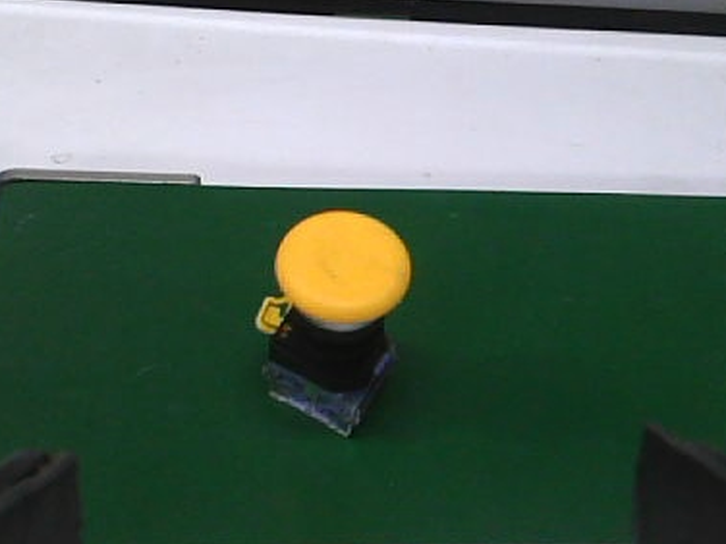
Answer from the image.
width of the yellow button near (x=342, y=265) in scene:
0.04 m
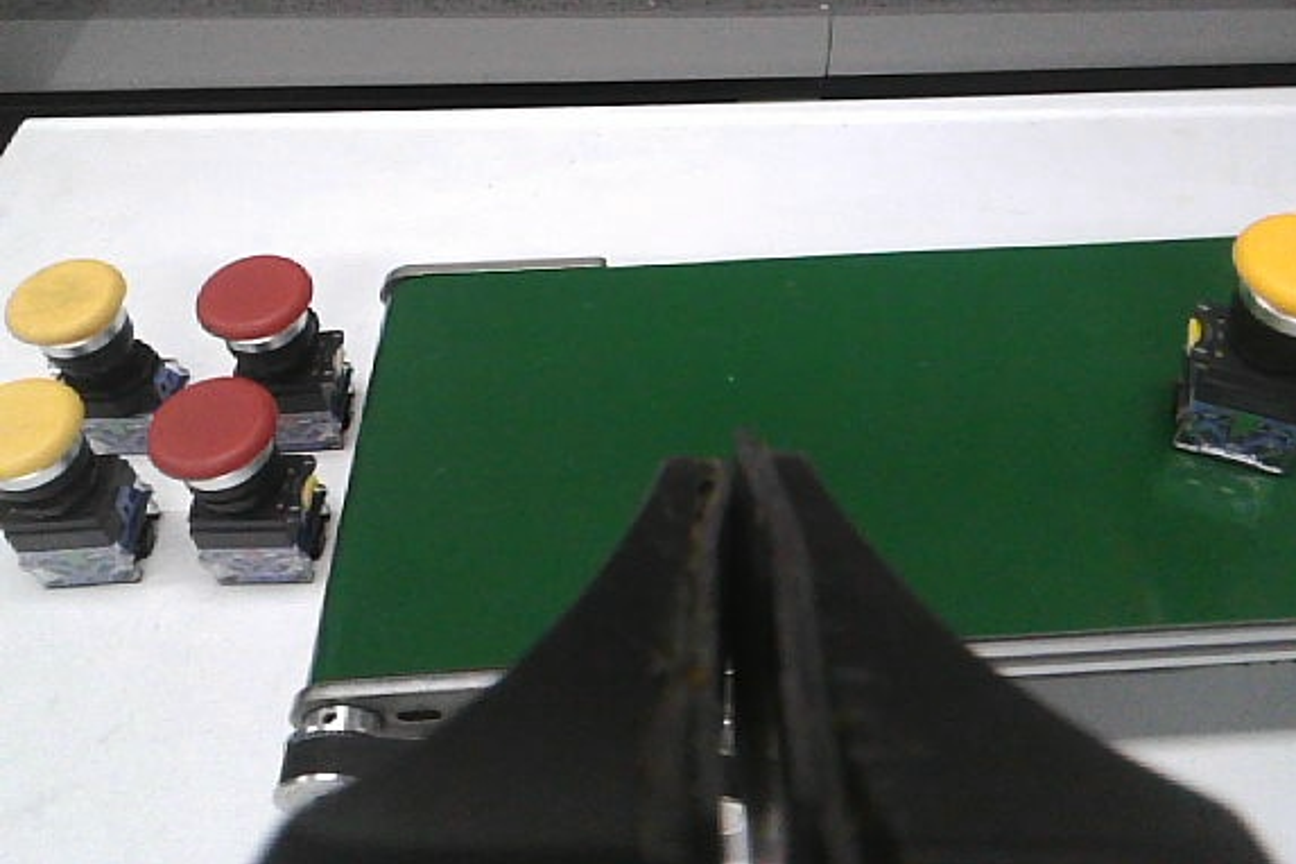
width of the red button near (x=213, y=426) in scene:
0.04 m
